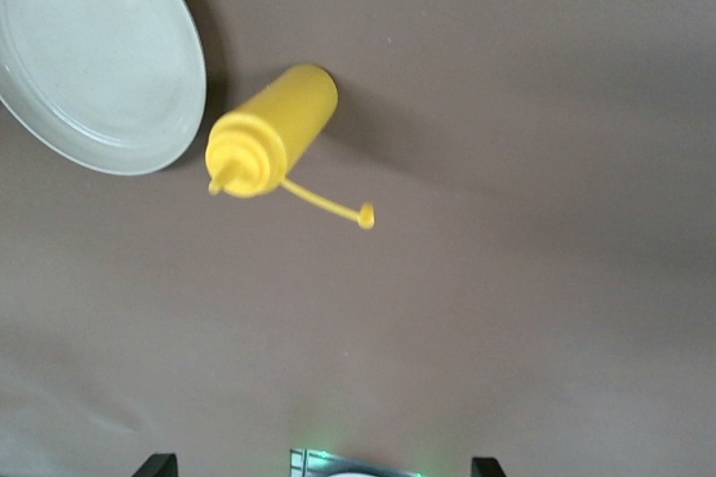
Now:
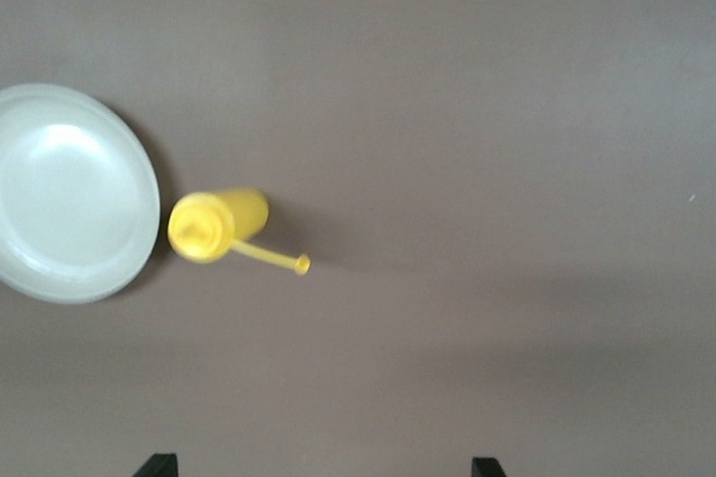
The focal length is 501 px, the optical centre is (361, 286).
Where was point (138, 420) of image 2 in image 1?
[186, 291]
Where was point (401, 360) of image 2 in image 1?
[464, 286]
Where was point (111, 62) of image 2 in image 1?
out of view
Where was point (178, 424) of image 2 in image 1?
[225, 301]
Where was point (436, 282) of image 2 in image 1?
[525, 214]
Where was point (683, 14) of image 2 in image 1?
out of view
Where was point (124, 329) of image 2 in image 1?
[170, 204]
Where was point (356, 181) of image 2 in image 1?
[453, 77]
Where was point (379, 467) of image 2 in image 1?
[420, 374]
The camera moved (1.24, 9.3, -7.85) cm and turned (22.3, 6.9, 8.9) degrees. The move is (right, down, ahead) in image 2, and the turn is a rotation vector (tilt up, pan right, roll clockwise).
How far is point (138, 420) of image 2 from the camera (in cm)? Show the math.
In image 1: (186, 291)
Lens distortion: small
Corrected for the turn = (186, 291) rotated by (-22.3, -6.9, -8.9) degrees = (113, 541)
Disparity in y = 541 - 420 = 121 px
Pixels from centre = 541 - 286 = 255 px
Depth = (focal length × move down - pixels from centre × move ahead) / disparity = (501 × 9.3 - 255 × (-7.85)) / 121 = (4659.3 - (-2001.75)) / 121 = 6661.05 / 121 = 55.1 cm
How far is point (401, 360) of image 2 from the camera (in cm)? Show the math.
In image 1: (464, 286)
Lens distortion: small
Corrected for the turn = (464, 286) rotated by (-22.3, -6.9, -8.9) degrees = (422, 476)
Disparity in y = 476 - 360 = 116 px
Pixels from centre = 476 - 286 = 190 px
Depth = (focal length × move down - pixels from centre × move ahead) / disparity = (501 × 9.3 - 190 × (-7.85)) / 116 = (4659.3 - (-1491.5)) / 116 = 6150.8 / 116 = 53.0 cm
